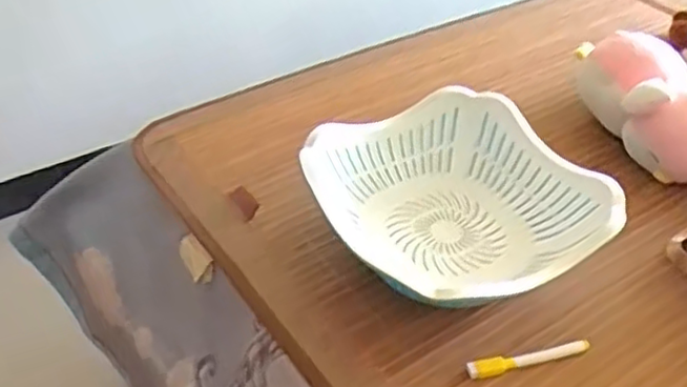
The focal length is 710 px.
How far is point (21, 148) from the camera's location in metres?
1.259

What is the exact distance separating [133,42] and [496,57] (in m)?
0.544

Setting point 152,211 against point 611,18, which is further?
point 611,18

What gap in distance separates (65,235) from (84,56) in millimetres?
293

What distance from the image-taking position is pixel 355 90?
97.4 centimetres

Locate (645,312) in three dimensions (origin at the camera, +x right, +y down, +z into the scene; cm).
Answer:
(28.8, 11.4, 67.7)

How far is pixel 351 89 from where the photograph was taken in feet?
3.196

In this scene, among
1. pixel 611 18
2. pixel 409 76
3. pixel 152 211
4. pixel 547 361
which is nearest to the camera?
pixel 547 361

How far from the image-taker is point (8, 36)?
0.962 metres

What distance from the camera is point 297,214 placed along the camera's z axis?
0.766 metres

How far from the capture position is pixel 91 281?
878 millimetres

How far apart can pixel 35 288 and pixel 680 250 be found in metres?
1.174

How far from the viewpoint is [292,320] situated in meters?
0.665

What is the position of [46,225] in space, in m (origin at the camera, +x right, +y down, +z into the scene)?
(-0.390, 0.042, 0.932)

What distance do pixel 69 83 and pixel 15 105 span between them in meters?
0.103

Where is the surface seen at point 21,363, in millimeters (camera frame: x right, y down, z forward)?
(-628, 331, 1383)

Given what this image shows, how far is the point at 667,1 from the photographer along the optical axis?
1.274 m

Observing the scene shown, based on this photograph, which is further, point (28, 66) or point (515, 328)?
point (28, 66)

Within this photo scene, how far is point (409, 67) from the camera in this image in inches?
39.67

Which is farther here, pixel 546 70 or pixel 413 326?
pixel 546 70

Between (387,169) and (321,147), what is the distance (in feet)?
0.299

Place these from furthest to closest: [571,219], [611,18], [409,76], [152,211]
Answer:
1. [611,18]
2. [409,76]
3. [152,211]
4. [571,219]

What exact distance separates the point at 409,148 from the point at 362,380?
0.275 metres
